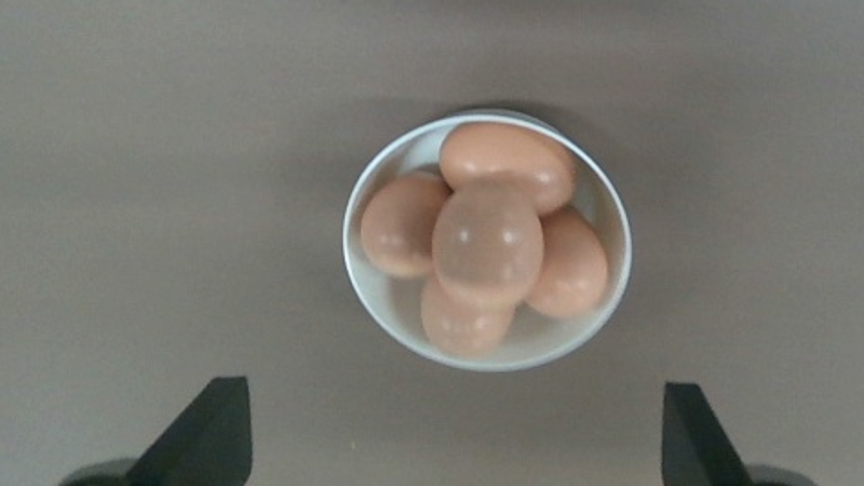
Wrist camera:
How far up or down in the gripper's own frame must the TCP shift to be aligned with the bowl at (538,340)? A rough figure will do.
down: 44 mm
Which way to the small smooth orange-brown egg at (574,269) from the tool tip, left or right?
right
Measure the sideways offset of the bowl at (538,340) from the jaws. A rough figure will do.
right: 25 mm
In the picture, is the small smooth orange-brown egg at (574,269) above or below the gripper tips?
above
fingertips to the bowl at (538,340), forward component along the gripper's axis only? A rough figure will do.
144 mm
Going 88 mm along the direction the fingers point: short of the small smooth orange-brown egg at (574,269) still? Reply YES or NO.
YES
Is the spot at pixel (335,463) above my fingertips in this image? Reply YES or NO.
NO
